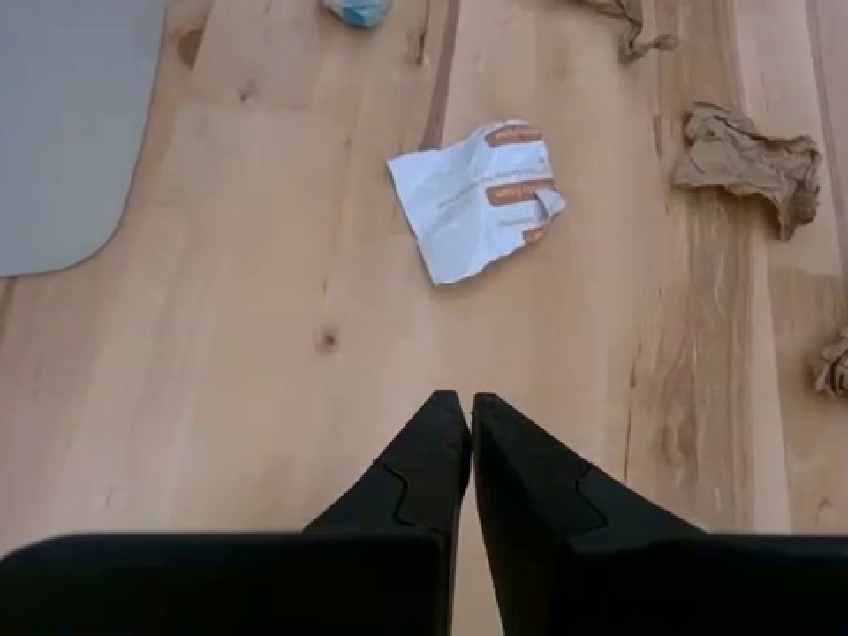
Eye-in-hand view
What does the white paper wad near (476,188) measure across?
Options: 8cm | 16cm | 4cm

8cm

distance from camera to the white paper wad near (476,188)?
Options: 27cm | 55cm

27cm

